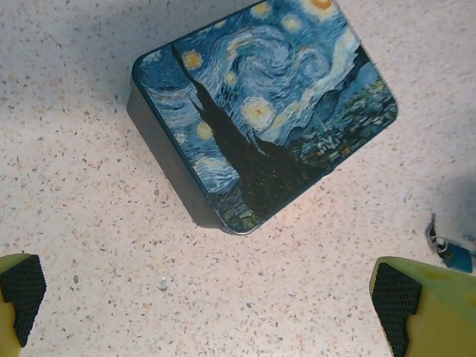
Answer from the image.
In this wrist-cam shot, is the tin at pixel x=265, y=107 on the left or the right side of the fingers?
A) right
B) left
A
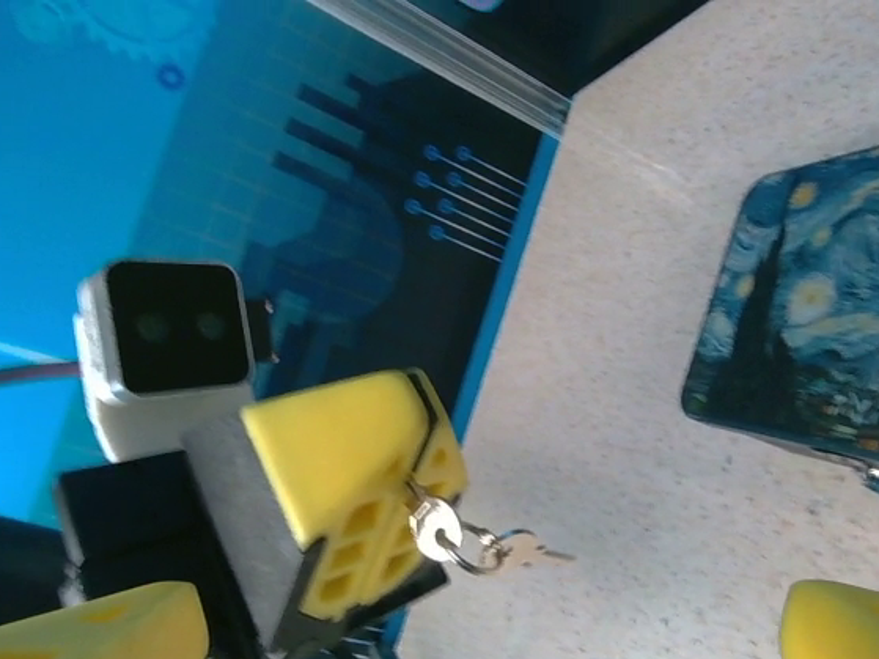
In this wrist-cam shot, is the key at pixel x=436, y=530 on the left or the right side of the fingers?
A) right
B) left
B
